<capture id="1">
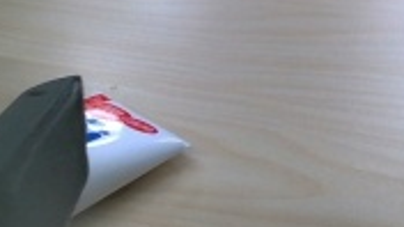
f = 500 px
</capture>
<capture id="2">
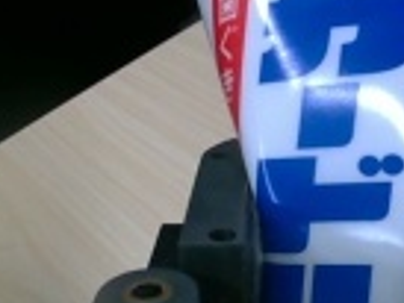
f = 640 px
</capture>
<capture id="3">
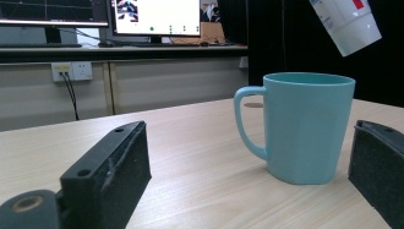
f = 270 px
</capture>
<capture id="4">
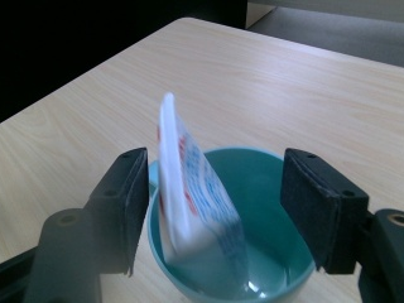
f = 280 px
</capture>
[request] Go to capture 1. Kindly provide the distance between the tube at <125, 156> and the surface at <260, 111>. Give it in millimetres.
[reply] roughly 71 mm
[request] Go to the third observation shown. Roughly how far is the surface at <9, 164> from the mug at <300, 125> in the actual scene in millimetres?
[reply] Close to 324 mm.
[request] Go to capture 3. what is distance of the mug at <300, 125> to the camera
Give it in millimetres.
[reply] Maybe 235 mm.
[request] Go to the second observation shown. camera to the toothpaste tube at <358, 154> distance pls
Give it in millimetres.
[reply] Estimated at 79 mm.
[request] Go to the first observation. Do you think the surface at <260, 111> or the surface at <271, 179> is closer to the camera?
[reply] Closer: the surface at <271, 179>
